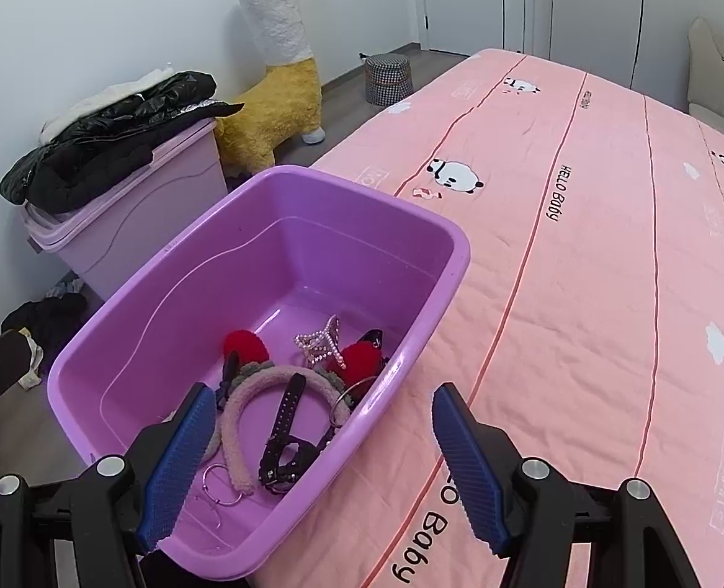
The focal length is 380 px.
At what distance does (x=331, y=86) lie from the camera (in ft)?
7.272

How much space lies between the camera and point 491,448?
91 mm

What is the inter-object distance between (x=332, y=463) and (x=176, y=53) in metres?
1.746

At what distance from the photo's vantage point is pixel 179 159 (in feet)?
3.390

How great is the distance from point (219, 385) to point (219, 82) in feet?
5.486

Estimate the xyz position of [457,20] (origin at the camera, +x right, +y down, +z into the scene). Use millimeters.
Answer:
(799, -2120, 2345)

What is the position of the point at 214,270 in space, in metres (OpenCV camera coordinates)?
(-0.163, -0.027, 0.400)

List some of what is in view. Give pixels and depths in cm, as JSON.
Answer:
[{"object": "pearl star crown", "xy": [319, 347], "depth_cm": 45.3}, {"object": "black studded strap", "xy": [285, 424], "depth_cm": 40.1}, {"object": "pink bedspread", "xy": [632, 250], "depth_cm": 55.7}, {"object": "fuzzy pink headband", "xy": [241, 405], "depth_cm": 41.5}, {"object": "purple tub", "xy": [458, 257], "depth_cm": 32.6}]

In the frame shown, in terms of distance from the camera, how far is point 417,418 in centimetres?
42.3

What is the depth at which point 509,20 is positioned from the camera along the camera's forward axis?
6.922 ft

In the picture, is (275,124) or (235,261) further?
(275,124)

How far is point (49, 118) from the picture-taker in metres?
0.936

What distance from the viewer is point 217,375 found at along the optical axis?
0.451m

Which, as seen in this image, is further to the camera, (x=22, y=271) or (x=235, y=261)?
(x=22, y=271)

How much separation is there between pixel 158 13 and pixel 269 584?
6.007 ft

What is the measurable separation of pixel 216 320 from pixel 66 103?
1.299 m

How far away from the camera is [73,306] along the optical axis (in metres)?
1.148

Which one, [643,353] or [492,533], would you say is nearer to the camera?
[492,533]
